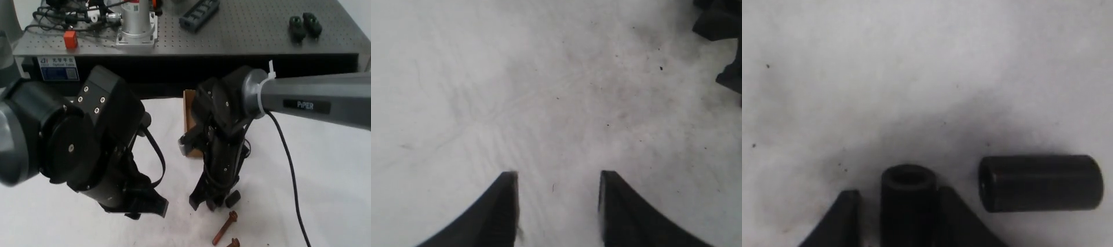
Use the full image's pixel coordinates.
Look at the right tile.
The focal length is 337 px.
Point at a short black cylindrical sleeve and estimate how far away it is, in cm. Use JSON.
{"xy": [908, 228], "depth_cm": 10.3}
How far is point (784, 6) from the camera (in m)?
0.099
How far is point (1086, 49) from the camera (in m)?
0.107
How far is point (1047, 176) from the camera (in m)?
0.106
